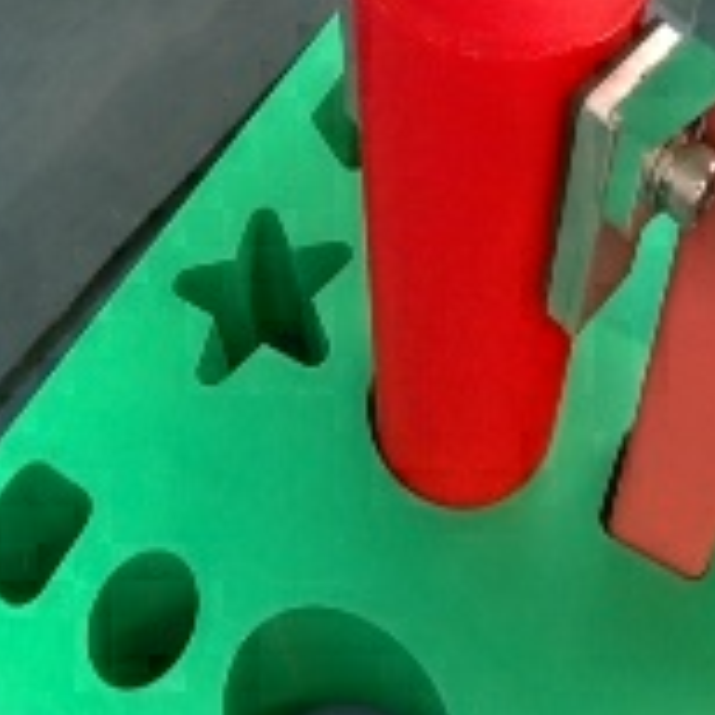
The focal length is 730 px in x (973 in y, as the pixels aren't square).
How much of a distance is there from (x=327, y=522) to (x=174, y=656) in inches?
2.53

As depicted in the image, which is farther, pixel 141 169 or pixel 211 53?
pixel 211 53

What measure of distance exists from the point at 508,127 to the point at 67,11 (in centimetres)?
24.6

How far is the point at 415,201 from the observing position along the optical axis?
135mm

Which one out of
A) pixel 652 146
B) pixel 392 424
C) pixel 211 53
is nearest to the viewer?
pixel 652 146

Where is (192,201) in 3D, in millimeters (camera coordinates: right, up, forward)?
(-56, 40, 256)

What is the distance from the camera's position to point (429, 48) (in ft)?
0.371

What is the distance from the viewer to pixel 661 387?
13.9 centimetres

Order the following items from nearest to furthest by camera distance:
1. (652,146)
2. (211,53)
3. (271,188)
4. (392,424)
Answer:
(652,146)
(392,424)
(271,188)
(211,53)

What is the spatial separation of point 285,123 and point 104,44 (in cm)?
9.3

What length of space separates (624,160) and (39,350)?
9.66 inches

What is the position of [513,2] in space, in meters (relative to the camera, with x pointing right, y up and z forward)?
(0.026, 0.044, 0.116)

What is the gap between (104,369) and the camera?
225mm

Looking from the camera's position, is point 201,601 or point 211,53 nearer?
point 201,601

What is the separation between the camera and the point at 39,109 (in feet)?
0.966

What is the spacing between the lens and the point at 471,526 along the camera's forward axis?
184mm

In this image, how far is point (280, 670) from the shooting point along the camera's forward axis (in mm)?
197

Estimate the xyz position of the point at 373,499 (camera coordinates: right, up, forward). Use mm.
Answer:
(5, -28, 192)

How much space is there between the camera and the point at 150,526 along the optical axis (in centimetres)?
19.8

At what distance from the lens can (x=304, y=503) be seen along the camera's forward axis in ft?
0.639

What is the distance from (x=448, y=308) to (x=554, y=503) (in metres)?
0.060

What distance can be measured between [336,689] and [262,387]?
6.8 centimetres

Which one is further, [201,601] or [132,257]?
[132,257]
